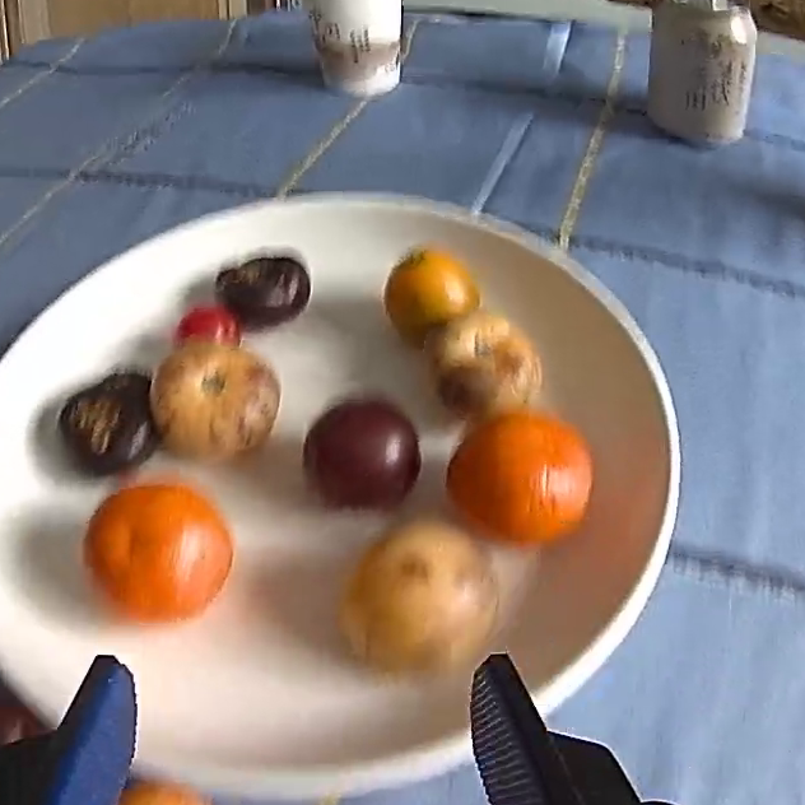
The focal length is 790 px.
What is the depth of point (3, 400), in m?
0.298
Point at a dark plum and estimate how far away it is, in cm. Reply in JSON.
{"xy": [361, 451], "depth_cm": 25.1}
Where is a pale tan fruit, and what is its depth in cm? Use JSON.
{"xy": [214, 400], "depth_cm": 27.4}
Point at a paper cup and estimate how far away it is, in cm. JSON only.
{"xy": [354, 9], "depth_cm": 43.7}
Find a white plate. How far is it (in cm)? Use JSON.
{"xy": [303, 741], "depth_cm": 21.8}
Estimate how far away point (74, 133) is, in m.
0.520
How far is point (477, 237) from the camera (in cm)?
31.8
